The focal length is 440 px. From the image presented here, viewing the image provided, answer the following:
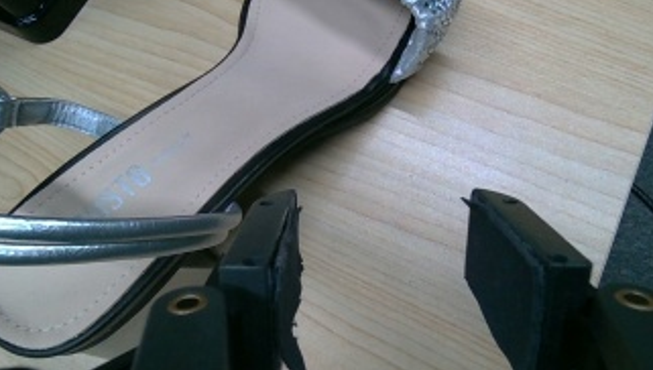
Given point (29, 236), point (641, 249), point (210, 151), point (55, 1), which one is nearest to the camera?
point (29, 236)

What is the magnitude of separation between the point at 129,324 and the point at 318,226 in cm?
7.6

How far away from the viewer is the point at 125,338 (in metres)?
0.133

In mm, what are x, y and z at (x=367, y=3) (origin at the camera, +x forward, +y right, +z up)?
(191, 18, 78)

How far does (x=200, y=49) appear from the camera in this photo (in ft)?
0.700

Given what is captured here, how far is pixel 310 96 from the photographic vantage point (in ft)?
0.560

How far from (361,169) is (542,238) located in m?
0.108

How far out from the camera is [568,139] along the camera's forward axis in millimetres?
172

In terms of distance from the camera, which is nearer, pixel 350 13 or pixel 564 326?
pixel 564 326

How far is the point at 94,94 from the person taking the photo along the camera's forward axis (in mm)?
215

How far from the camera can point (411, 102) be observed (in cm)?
18.8

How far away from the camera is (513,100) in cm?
18.1

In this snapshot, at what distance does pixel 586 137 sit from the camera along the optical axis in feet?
0.561

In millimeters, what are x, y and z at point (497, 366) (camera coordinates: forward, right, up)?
(151, 60, -64)

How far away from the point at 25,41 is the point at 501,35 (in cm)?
23.4

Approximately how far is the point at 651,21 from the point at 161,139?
0.669 feet

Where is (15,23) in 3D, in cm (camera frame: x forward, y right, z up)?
(22.2, -15.1, 7.8)

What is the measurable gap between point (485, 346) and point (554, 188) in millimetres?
66

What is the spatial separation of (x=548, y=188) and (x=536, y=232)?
9.9 centimetres

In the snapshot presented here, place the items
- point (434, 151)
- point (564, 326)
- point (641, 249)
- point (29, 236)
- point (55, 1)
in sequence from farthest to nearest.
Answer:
point (641, 249)
point (55, 1)
point (434, 151)
point (29, 236)
point (564, 326)

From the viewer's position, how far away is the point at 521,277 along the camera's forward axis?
0.075 metres

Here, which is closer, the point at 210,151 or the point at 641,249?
the point at 210,151

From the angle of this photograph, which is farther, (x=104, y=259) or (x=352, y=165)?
(x=352, y=165)
